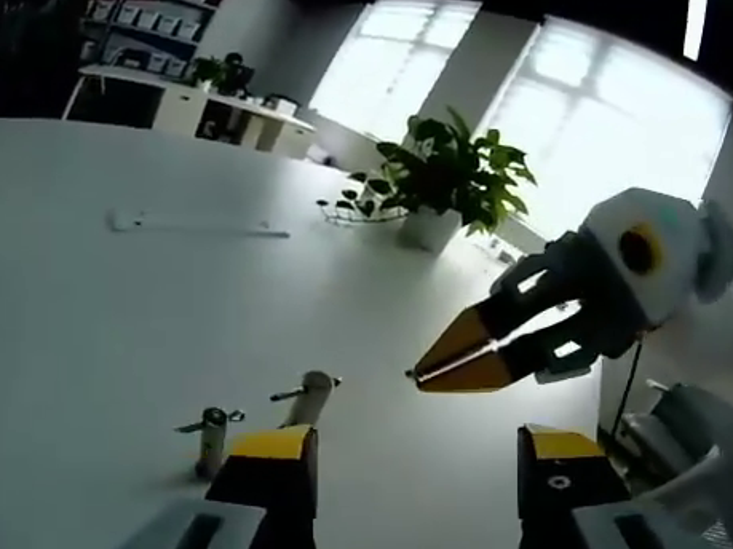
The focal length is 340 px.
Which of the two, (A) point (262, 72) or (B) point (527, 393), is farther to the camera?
(A) point (262, 72)

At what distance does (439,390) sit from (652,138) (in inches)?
103.91

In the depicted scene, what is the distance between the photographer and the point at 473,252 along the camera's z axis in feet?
3.658

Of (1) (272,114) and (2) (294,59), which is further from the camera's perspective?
(2) (294,59)

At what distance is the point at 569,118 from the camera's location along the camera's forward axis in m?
2.011

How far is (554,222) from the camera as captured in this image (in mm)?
2142

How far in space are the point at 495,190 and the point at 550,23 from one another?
8.662ft

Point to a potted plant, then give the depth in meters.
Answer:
(452, 179), 0.762 meters

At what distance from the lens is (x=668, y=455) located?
0.942 meters

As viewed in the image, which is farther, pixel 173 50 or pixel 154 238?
pixel 173 50

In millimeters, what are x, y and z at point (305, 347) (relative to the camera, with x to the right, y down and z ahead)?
(-62, 72, 331)

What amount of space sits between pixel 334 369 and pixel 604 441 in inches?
93.33

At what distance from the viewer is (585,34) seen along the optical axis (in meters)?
1.815

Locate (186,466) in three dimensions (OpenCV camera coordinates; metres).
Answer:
(-0.119, 0.119, 0.168)

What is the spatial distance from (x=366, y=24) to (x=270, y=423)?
4.531 m

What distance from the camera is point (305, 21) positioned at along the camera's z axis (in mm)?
4121

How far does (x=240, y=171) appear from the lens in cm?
74.6

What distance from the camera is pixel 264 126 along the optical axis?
3117 millimetres
